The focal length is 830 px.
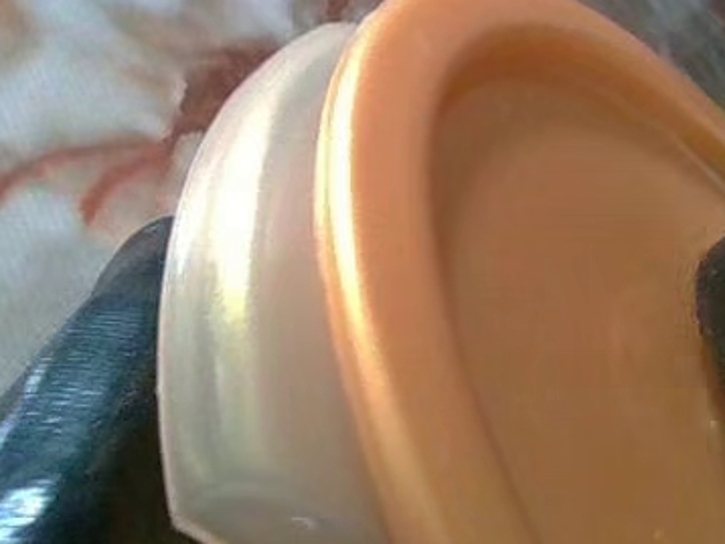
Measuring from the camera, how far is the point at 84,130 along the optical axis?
0.130m

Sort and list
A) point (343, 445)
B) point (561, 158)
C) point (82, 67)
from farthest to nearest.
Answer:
point (82, 67)
point (561, 158)
point (343, 445)

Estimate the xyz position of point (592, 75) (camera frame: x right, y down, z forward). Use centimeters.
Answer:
(3.4, -2.9, 11.8)

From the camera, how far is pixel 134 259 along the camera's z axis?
9.8 centimetres

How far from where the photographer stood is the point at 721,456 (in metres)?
0.095

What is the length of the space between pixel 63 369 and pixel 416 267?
0.112 ft

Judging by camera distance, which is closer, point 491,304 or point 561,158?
point 491,304

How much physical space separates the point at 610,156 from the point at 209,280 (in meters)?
0.072

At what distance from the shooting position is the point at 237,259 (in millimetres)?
66

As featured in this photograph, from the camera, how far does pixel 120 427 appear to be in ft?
0.215

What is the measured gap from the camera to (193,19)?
0.532ft

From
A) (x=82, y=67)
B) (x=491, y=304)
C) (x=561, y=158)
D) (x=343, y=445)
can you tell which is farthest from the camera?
(x=82, y=67)

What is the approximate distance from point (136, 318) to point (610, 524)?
53 mm

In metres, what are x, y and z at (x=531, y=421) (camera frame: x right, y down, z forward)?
(0.018, 0.016, 0.086)

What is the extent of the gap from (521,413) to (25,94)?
0.089 metres

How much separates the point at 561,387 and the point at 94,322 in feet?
0.166

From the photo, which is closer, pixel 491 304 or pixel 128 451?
pixel 128 451

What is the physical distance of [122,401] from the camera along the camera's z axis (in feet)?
0.222

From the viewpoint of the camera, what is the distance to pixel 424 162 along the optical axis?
0.072 meters

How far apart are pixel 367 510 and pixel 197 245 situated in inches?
1.11

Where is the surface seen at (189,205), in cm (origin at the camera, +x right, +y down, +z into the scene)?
(-1.7, -0.7, 8.2)

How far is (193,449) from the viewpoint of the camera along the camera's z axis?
0.208ft

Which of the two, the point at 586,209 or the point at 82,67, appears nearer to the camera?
the point at 586,209
